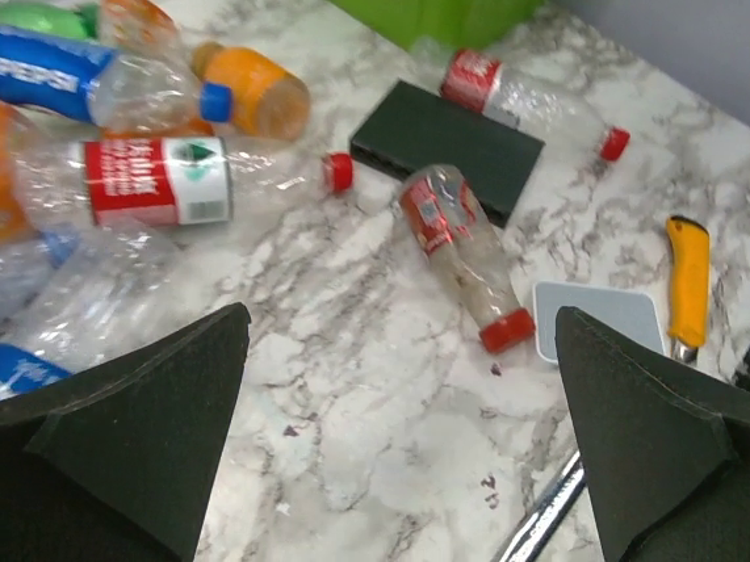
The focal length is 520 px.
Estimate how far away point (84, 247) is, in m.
0.360
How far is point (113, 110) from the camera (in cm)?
39.0
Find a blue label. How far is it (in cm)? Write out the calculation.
Pixel: (47, 70)
Opposite edges: (42, 107), (59, 37)
Size in pixels = √((59 − 42)² + (107 − 37)²) = 72 px
Actual size ≈ 5.6 cm
Depth = focal length × actual size / size in pixels = 520 × 5.6 / 72 = 40.4 cm
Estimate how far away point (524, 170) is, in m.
0.469
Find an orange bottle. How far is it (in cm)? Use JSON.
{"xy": [272, 101], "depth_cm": 43.0}
